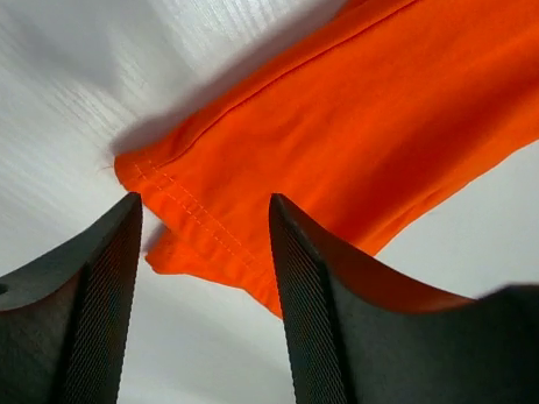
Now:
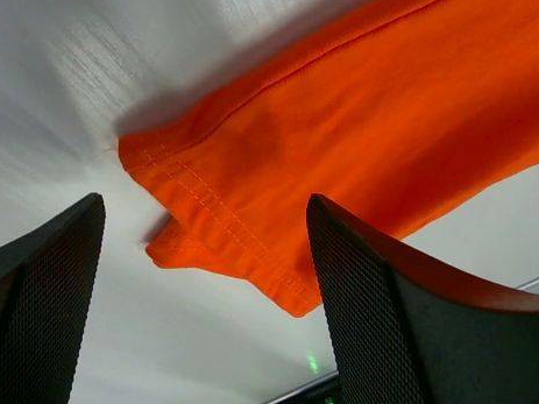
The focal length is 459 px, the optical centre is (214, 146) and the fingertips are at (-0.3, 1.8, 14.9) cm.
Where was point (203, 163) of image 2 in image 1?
[187, 176]
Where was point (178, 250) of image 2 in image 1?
[173, 257]
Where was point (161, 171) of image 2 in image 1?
[151, 184]
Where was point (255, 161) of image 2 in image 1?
[231, 173]
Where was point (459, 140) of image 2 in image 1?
[414, 149]
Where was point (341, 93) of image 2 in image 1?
[298, 112]
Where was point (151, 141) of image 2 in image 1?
[141, 157]
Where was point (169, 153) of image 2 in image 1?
[155, 167]
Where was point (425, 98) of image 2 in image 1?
[374, 113]
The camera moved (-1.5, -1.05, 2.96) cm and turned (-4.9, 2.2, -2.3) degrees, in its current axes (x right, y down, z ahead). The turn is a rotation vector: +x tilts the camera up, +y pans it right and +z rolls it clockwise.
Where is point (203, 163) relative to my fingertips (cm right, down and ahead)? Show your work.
Same point in image 1: (187, 176)
Lens distortion: small
Corrected for the turn = (187, 176) rotated by (4.9, -2.2, 2.3) degrees = (169, 135)
Disparity in x = 169 - 203 = -34 px
Pixels from centre = 169 - 214 = -45 px
Depth = (focal length * move right - pixels from centre * move ahead) / disparity = (459 * (-1.5) - (-45) * 2.96) / (-34) = (-688.5 - (-133.2)) / (-34) = -555.3 / (-34) = 16.3 cm
Right of the camera = (x - centre x) * depth / focal length = (203 - 214) * 16.3 / 459 = -0.4 cm
Down from the camera = (y - centre y) * depth / focal length = (163 - 146) * 16.3 / 459 = 0.6 cm
Offset = (right, down, depth) - fingertips = (-0.4, 0.6, 16.3) - (-0.3, 1.8, 14.9) = (-0.1, -1.2, 1.4) cm
Would the fingertips close on that exact spot? no
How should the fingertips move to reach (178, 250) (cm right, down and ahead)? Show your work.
Same point in image 1: (173, 257)
Lens distortion: small
Corrected for the turn = (173, 257) rotated by (4.9, -2.2, 2.3) degrees = (152, 215)
Disparity in y = 215 - 250 = -35 px
Pixels from centre = 215 - 146 = 69 px
Depth = (focal length * move down - pixels from centre * move ahead) / disparity = (459 * (-1.05) - 69 * 2.96) / (-35) = (-481.95 - 204.24) / (-35) = -686.19 / (-35) = 19.6 cm
Right of the camera = (x - centre x) * depth / focal length = (178 - 214) * 19.6 / 459 = -1.5 cm
Down from the camera = (y - centre y) * depth / focal length = (250 - 146) * 19.6 / 459 = 4.4 cm
Offset = (right, down, depth) - fingertips = (-1.5, 4.4, 19.6) - (-0.3, 1.8, 14.9) = (-1.2, 2.6, 4.7) cm
Would the fingertips close on that exact spot? no
